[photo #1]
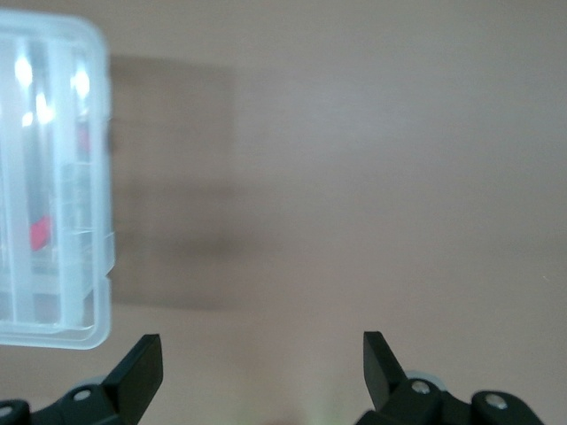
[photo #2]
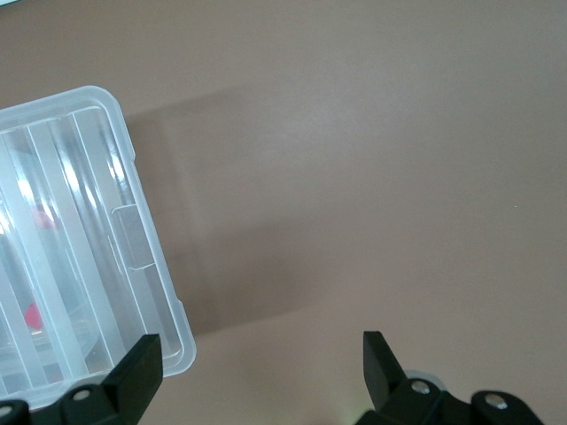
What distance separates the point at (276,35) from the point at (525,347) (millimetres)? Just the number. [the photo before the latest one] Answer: 724
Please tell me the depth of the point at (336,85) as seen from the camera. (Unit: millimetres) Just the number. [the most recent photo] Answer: 591
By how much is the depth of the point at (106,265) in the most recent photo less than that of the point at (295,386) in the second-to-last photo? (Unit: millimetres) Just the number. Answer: 96
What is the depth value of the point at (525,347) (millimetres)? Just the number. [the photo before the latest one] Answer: 649
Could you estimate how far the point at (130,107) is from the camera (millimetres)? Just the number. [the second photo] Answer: 596
